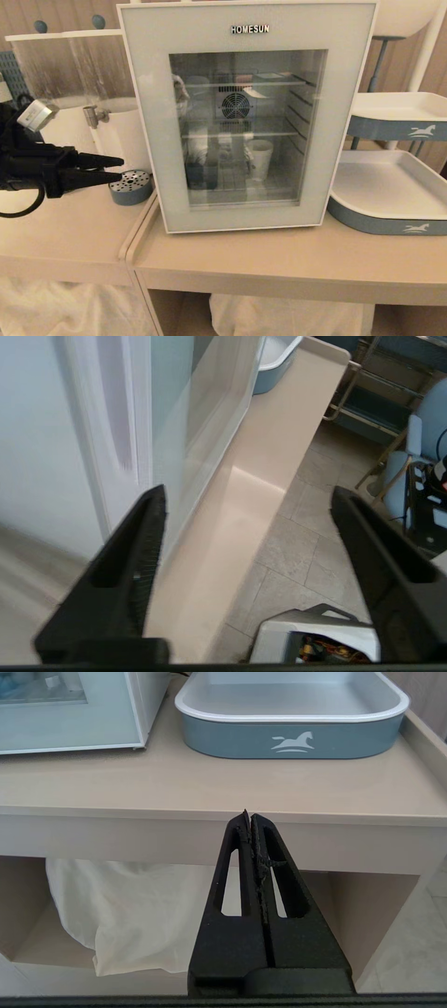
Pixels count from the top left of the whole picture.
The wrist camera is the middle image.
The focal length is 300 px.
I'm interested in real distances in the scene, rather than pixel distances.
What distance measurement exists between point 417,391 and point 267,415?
5.406 feet

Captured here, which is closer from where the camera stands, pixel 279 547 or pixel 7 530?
pixel 7 530

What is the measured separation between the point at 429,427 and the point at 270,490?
4.421ft

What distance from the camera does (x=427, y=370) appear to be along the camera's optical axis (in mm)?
1684

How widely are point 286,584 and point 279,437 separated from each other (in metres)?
0.969

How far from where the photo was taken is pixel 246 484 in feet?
1.558

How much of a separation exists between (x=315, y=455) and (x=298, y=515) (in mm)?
544

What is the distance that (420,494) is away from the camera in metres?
0.663

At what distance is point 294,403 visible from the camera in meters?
0.663

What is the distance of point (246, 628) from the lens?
1230mm

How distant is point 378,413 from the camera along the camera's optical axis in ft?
6.249

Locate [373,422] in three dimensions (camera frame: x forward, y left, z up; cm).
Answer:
(189.3, -94.2, 51.0)

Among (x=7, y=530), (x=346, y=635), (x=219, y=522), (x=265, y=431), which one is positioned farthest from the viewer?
(x=346, y=635)

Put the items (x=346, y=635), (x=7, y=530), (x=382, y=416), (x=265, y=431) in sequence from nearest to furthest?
(x=7, y=530) → (x=265, y=431) → (x=346, y=635) → (x=382, y=416)

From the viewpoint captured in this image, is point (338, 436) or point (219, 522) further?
point (338, 436)

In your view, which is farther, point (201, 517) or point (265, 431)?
point (265, 431)

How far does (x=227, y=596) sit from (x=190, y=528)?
102mm

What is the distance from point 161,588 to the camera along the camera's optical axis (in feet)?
1.132

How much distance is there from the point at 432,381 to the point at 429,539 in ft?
5.095

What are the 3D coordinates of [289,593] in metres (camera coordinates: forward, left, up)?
(1.361, -0.296, -0.402)

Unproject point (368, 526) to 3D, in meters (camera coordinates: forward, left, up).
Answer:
(0.104, -0.050, -0.008)

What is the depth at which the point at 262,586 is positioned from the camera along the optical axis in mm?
1359

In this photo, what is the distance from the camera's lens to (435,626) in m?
0.069
